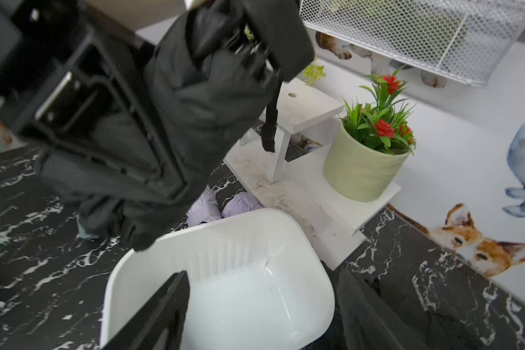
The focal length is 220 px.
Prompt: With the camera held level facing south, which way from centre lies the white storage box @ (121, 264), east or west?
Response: east

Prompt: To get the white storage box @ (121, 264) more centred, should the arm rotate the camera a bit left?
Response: yes

